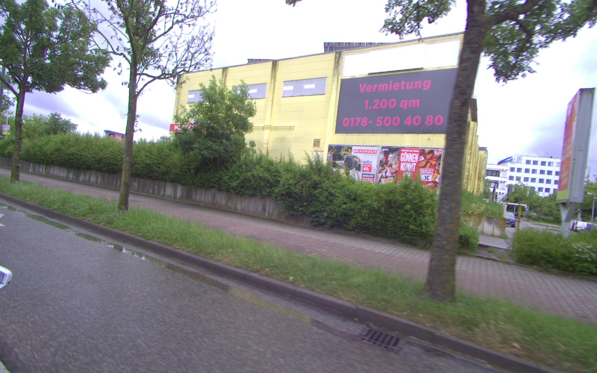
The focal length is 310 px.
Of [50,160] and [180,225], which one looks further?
[50,160]

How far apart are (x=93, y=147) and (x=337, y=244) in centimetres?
1984

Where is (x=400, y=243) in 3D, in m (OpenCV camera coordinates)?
(3.35, 1.56, 10.20)

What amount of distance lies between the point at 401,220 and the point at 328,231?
8.65ft

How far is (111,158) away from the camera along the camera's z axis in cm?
1921

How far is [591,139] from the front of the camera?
824cm

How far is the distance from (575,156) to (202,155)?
13756 millimetres

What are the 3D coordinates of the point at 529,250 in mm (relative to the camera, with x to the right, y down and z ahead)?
(6475, 1515, 8673)

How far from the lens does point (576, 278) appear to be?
7.87 m

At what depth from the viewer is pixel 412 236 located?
10186 millimetres

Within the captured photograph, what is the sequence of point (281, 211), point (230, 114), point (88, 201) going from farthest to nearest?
point (230, 114) → point (281, 211) → point (88, 201)

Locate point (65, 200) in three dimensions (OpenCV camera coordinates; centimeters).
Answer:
(-732, 17, 956)

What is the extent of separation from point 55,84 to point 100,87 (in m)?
2.07

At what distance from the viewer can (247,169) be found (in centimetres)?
1399

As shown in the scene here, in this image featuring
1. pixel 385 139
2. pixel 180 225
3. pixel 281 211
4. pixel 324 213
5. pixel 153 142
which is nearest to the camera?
pixel 180 225

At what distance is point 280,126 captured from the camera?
84.9 ft

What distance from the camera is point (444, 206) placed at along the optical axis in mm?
4346

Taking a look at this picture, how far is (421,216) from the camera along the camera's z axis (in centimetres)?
1014

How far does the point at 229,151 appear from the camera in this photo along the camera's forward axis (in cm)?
1415

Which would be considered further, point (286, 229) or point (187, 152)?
point (187, 152)

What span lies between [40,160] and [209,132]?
20.3 meters

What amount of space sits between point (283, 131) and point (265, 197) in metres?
13.2

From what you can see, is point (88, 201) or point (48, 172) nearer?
point (88, 201)
